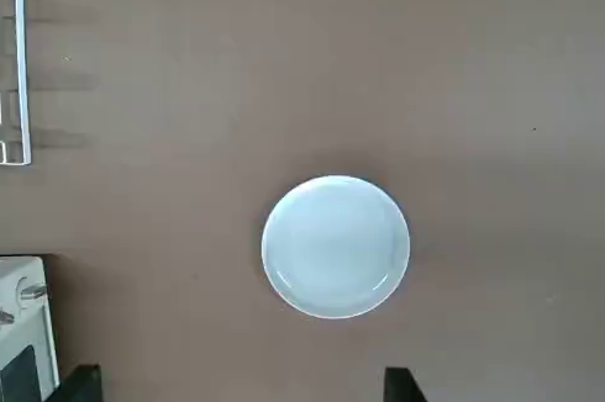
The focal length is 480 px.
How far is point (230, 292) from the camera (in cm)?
63.6
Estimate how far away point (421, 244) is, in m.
0.617
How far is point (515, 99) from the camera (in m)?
0.579
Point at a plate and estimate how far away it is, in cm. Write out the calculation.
Pixel: (336, 233)
Edges: (262, 246), (409, 246)
Span in pixels = 409 - 262 = 147 px
Actual span ~ 18.5 cm
Distance from the camera = focal length * actual span / span in pixels = 480 * 18.5 / 147 = 60.4 cm
